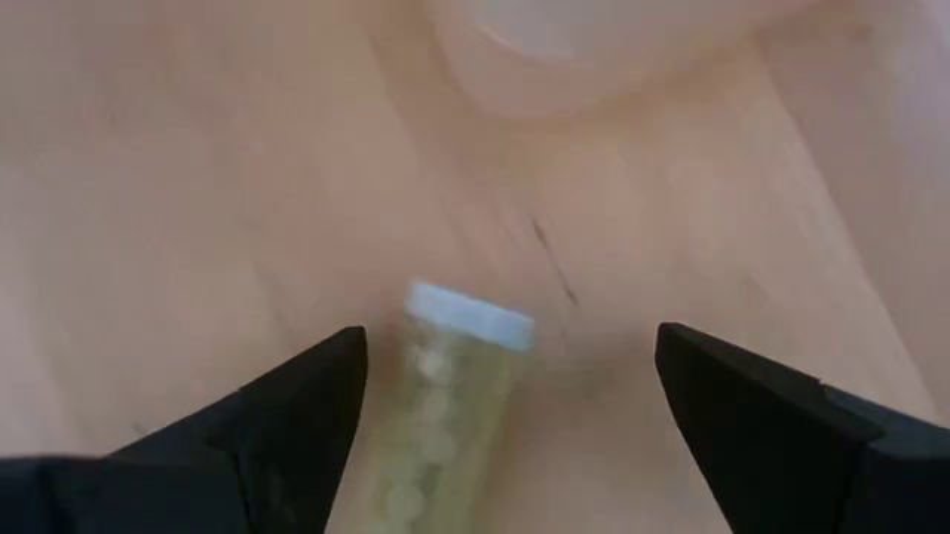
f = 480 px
- EE-frame delta to the slim yellowish bottle near (444, 408): Left: 17 millimetres, then down: 13 millimetres, then back: 5 millimetres.
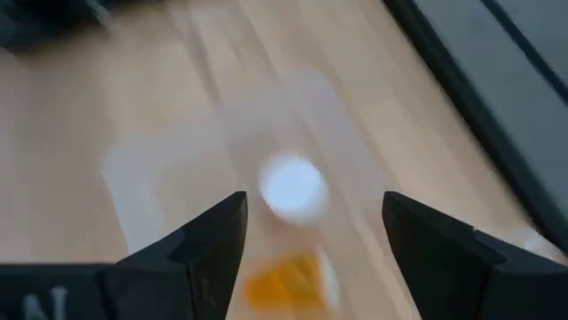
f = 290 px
- EE-frame delta to the orange bottle near (284, 284): Left: 9 millimetres, then down: 123 millimetres, then forward: 89 millimetres.
